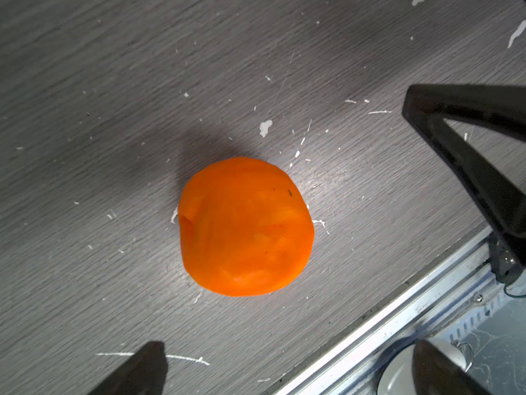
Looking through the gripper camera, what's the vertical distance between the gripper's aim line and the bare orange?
3.3 cm up.
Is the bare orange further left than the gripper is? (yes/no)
Yes.
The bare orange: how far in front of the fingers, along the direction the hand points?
3.4 cm.
